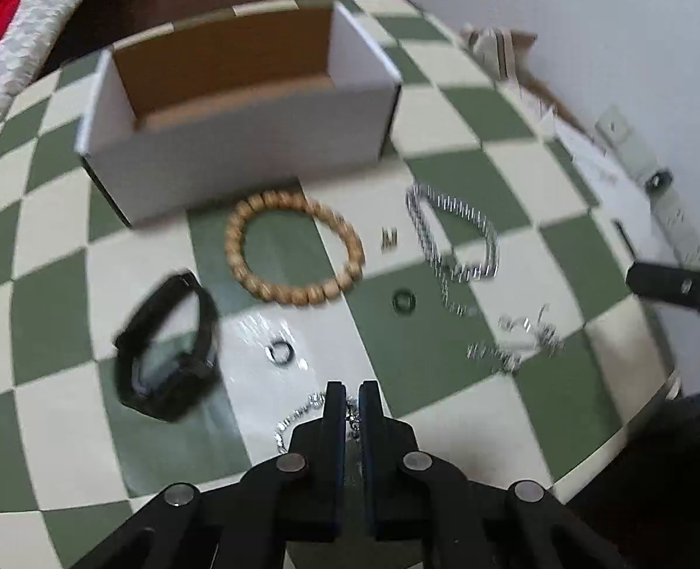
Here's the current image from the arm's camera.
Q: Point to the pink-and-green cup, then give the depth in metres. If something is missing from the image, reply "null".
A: null
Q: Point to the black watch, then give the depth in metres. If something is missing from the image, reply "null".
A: x=170, y=350, 0.175 m
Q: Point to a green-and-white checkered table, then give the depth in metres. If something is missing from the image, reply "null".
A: x=463, y=180, 0.245 m
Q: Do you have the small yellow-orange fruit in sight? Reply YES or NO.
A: NO
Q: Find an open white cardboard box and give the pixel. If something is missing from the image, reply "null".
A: x=241, y=139
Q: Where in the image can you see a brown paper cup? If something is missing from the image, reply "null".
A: null
